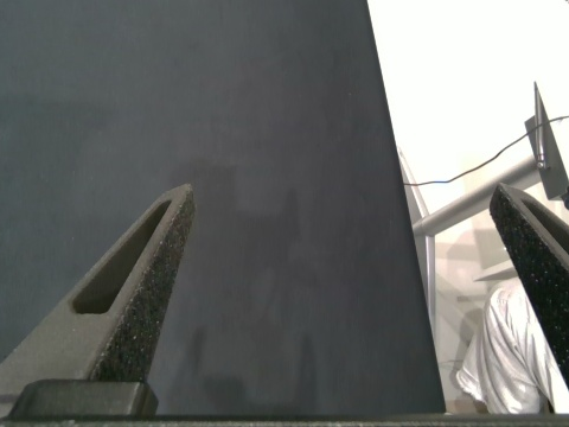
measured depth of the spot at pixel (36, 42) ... 429 millimetres
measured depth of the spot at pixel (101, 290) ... 87 millimetres
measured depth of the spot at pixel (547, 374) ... 714 millimetres
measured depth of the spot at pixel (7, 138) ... 388 millimetres
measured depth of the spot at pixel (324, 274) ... 409 millimetres
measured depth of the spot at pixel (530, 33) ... 690 millimetres
